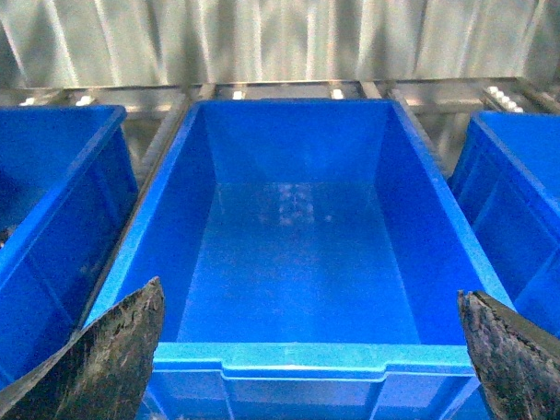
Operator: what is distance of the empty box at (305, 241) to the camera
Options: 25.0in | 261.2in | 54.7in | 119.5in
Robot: 25.0in
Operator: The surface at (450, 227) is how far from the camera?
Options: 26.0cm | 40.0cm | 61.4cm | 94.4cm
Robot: 40.0cm
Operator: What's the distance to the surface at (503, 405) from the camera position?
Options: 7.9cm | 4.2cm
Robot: 7.9cm
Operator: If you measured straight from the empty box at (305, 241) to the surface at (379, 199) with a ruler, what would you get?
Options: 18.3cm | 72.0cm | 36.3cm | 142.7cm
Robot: 18.3cm
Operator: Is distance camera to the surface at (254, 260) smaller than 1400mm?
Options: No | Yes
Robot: Yes
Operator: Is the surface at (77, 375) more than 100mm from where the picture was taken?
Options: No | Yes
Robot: No
